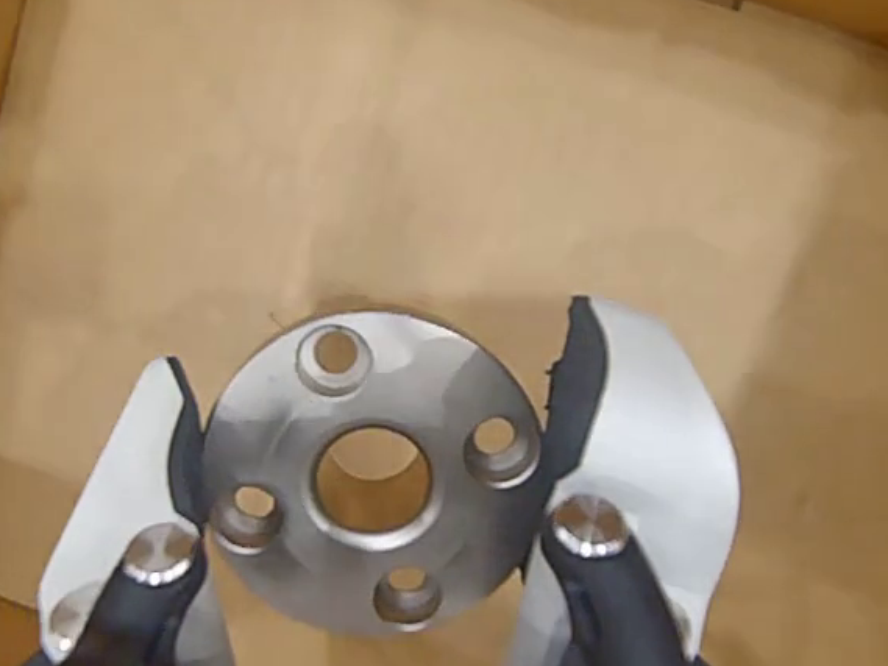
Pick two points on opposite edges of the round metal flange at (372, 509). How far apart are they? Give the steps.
Physical size ≈ 5.1 cm
Endpoints: (372, 311), (372, 632)
Size in pixels = 632 - 311 = 321 px
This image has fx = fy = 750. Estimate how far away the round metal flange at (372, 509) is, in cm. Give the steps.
Depth = focal length * physical size / size in pixels = 750 * 5.1 / 321 = 11.9 cm
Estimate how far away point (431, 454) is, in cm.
11.1
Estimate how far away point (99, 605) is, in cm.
8.2
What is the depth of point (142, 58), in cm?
19.9
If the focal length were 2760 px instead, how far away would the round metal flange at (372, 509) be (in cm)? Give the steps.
Depth = focal length * physical size / size in pixels = 2760 * 5.1 / 321 = 43.9 cm
